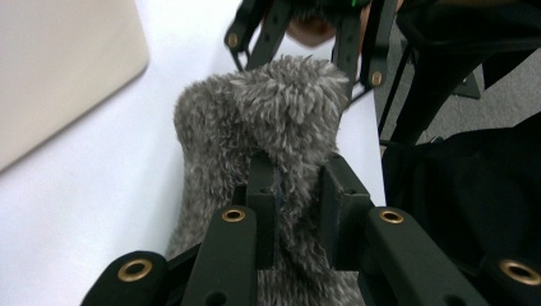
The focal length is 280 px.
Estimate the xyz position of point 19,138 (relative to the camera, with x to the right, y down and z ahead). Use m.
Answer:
(-0.206, -0.012, 0.226)

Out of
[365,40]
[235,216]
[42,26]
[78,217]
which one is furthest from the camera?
[78,217]

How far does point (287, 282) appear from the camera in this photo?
0.334 feet

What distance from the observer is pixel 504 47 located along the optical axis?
1.204 ft

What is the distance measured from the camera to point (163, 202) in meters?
0.239

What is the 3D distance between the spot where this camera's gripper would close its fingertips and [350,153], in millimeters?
181

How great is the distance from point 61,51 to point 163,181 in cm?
12.8

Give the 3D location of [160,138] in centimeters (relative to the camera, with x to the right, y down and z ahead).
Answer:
(-10.8, -1.5, 27.0)

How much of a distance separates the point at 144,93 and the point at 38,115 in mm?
94

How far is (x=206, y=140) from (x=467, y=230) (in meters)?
0.299

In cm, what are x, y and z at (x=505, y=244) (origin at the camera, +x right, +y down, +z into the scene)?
(23.3, 9.0, 27.2)

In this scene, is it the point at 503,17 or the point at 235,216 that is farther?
the point at 503,17

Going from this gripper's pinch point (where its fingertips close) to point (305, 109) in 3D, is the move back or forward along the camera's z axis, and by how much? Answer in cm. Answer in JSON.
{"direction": "back", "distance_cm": 2.0}

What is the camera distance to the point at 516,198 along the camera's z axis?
0.300m

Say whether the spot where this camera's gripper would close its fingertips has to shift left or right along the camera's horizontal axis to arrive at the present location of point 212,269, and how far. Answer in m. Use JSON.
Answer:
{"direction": "left", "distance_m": 0.021}

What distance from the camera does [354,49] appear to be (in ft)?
0.488

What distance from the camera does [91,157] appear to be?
253mm

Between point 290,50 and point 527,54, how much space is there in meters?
1.026

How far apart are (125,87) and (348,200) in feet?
0.964

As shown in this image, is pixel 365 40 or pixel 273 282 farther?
pixel 365 40

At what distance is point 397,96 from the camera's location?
4.024 ft

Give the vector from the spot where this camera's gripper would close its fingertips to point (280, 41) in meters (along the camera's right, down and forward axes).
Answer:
(-0.004, -0.072, 0.047)

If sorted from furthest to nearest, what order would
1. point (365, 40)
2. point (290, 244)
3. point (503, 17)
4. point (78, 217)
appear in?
point (503, 17)
point (78, 217)
point (365, 40)
point (290, 244)

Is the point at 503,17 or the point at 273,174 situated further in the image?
the point at 503,17

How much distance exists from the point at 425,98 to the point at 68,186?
519mm

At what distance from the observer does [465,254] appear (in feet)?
0.927

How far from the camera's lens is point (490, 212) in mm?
293
